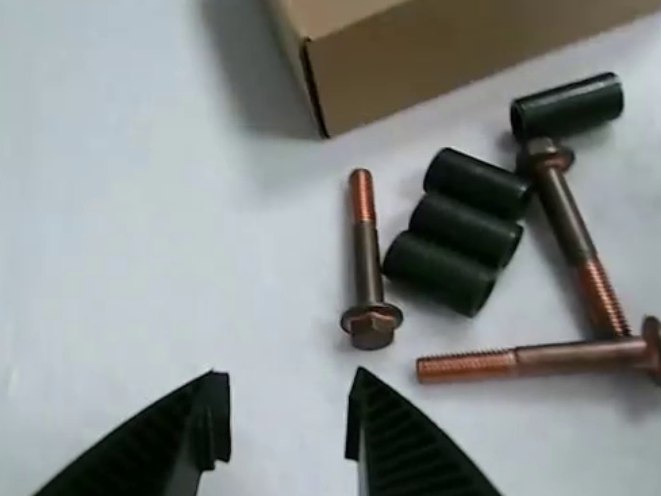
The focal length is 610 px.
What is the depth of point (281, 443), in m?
0.202
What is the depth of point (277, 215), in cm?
24.6
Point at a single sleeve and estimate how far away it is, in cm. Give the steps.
Pixel: (567, 106)
Endpoints: (560, 85), (575, 134)
Apparent span = √((575 - 560)² + (134 - 85)²) = 51 px
Physical span ≈ 1.9 cm
Depth = focal length · physical span / apparent span = 610 · 1.9 / 51 = 22.7 cm
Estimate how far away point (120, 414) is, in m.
0.220
